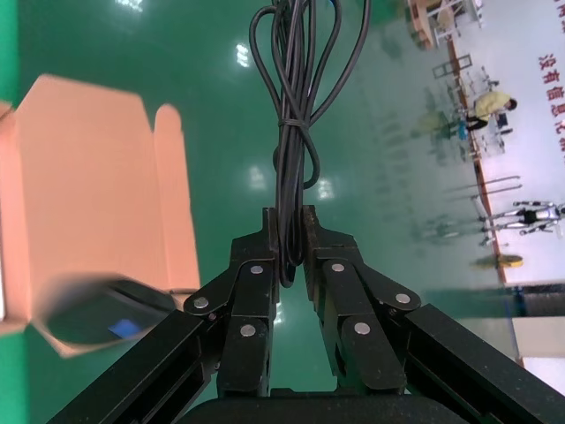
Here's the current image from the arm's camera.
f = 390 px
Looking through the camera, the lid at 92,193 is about 0.463 meters away.
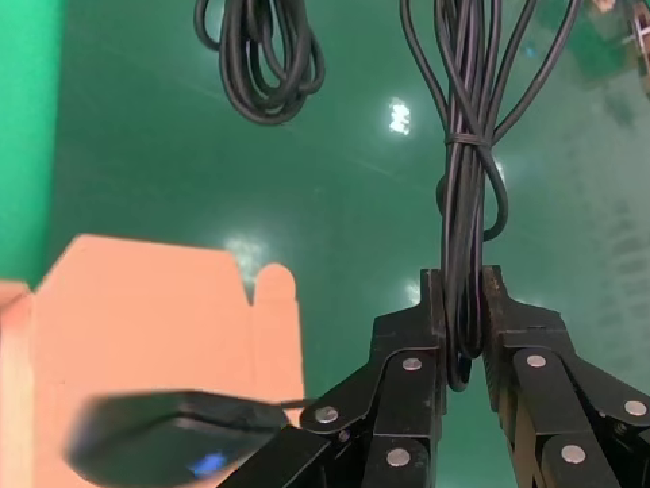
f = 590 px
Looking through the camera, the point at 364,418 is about 0.101 meters away.
